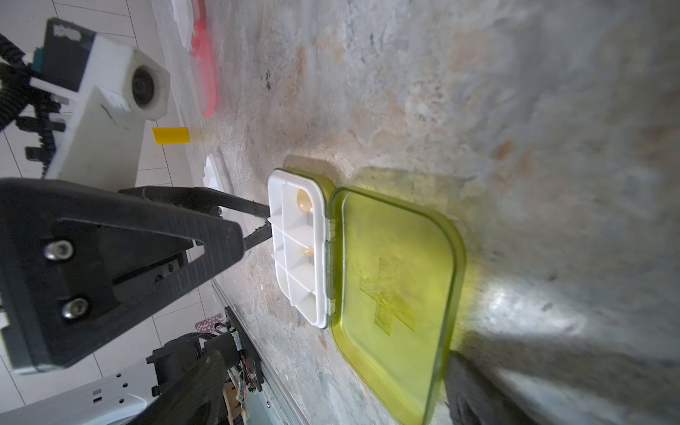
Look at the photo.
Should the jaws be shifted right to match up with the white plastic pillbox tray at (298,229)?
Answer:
nope
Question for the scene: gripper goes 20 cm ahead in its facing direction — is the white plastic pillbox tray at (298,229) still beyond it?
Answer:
nope
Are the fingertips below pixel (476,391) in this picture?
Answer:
nope
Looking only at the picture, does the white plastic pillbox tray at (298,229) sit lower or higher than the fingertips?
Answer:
higher
